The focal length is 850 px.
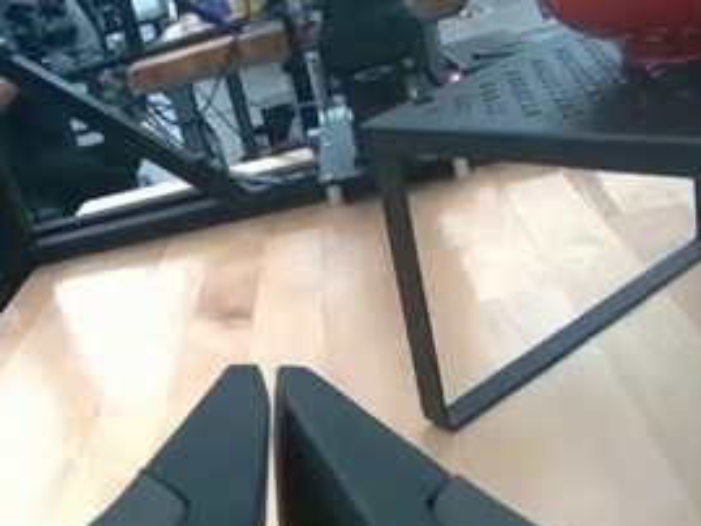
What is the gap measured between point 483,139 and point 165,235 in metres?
0.501

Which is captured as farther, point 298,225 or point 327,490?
point 298,225

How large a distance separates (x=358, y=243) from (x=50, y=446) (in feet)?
0.932

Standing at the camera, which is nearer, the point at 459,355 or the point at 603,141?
the point at 603,141

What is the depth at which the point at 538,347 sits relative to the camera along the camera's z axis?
0.486m

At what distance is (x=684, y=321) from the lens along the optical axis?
1.597 feet

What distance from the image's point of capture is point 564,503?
0.374m

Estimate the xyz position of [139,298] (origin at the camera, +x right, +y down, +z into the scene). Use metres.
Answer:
(-0.167, 0.028, 0.654)

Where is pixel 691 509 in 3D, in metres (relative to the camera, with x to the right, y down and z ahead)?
(0.132, 0.098, 0.363)

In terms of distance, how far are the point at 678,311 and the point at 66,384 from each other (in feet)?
1.230

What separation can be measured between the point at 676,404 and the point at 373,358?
16.1cm

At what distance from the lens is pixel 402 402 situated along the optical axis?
0.464 metres

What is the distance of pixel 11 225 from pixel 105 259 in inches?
4.24

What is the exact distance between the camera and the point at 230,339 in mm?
565

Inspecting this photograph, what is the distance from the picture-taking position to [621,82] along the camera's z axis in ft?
1.143

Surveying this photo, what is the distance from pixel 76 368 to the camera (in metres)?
0.572

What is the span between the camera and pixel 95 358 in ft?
1.912

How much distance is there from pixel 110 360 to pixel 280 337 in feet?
0.405

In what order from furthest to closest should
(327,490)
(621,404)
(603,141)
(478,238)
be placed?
(478,238), (621,404), (603,141), (327,490)

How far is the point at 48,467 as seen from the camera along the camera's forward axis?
1.537ft

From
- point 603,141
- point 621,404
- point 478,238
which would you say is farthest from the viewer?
point 478,238

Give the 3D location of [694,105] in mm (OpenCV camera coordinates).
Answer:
(111, -52, 305)

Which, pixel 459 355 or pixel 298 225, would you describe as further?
pixel 298 225
